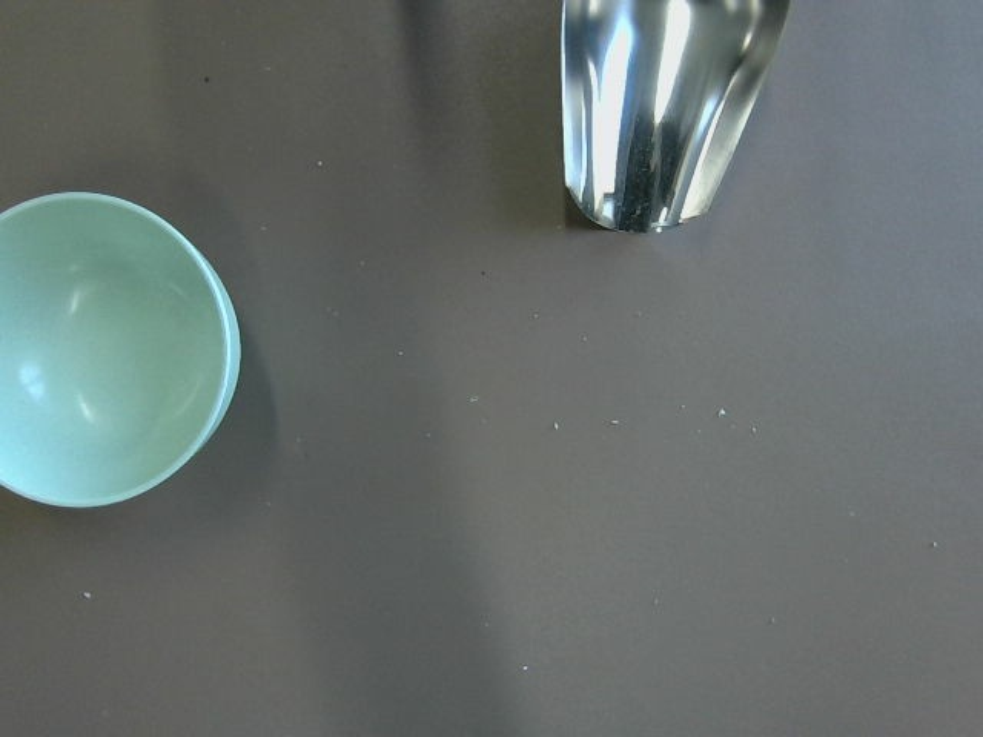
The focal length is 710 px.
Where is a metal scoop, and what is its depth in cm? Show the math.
Location: (670, 102)
Edges: (561, 116), (750, 116)
Size in pixels = 750 − 561 = 189 px
Physical size ≈ 8.6 cm
Depth = focal length × physical size / size in pixels = 710 × 8.6 / 189 = 32.3 cm
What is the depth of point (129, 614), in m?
0.364
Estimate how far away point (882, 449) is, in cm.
34.6
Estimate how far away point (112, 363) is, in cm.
35.8
